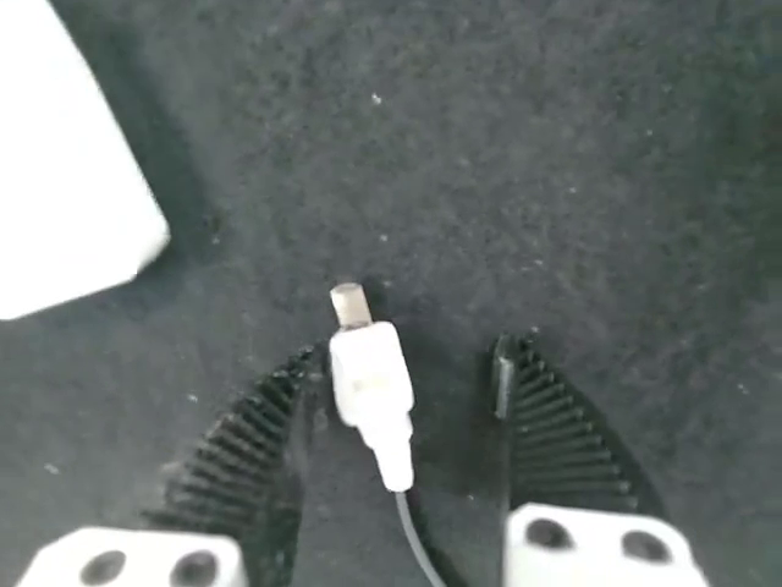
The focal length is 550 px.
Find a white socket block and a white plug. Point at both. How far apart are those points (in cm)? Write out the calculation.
White socket block: at (82, 223), depth ≈ 10.4 cm
White plug: at (373, 388), depth ≈ 11.1 cm
Gap across the image ≈ 6.3 cm
Depth gap = 11.1 - 10.4 = 0.7 cm
Total distance = √(gap across the image² + depth gap²) = √(6.3² + 0.7²) = 6.3 cm
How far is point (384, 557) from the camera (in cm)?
14.7
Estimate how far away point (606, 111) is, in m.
0.10
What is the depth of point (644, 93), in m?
0.10
